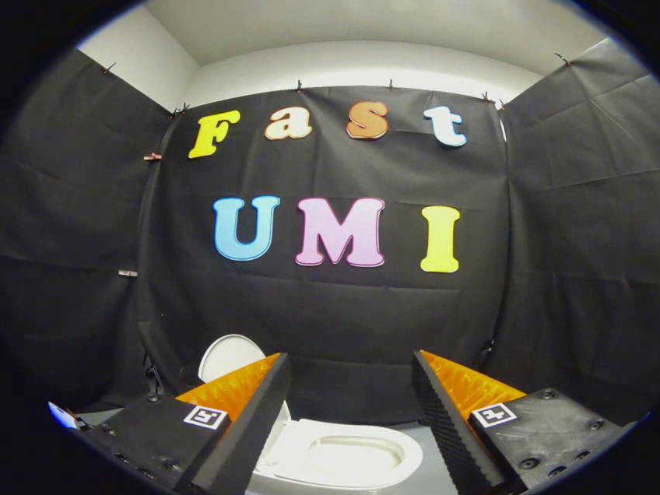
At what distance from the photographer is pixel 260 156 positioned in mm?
1096

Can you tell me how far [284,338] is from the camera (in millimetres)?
1055

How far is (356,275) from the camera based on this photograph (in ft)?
3.337

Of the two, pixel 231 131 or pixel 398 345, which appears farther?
pixel 231 131

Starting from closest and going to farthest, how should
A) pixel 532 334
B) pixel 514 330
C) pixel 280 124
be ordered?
pixel 532 334 → pixel 514 330 → pixel 280 124

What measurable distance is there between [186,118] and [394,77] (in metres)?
1.308

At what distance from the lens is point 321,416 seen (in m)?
1.027

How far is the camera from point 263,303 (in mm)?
1067

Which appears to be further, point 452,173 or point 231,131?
point 231,131

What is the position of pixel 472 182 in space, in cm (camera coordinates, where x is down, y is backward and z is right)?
(-34.1, -97.1, 64.3)

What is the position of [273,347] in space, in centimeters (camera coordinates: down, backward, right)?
(53.1, -106.3, -27.2)

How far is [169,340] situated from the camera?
1145 millimetres

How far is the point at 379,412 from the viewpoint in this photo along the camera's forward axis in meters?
0.985

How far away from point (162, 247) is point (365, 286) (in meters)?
1.082

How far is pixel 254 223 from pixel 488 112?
4.615 feet

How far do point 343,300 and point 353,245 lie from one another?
0.262 meters

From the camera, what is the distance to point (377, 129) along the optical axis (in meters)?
1.042
